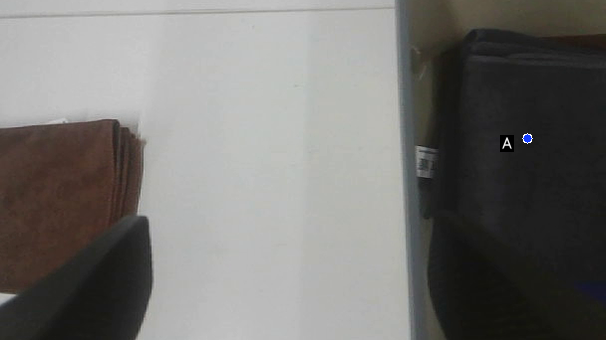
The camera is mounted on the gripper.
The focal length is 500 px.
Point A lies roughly 32.8 centimeters from the fingertips.
